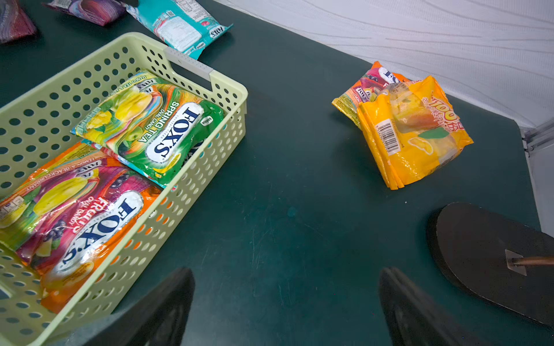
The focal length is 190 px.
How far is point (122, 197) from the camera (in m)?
0.239
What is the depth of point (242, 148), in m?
0.325
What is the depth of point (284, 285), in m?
0.245
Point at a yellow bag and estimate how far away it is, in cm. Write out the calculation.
Location: (416, 135)
Endpoints: (385, 89), (434, 170)
Size in pixels = √((434 − 385)² + (170 − 89)²) = 95 px
Real size ≈ 13.9 cm
Distance = focal length × real size / size in pixels = 190 × 13.9 / 95 = 27.8 cm
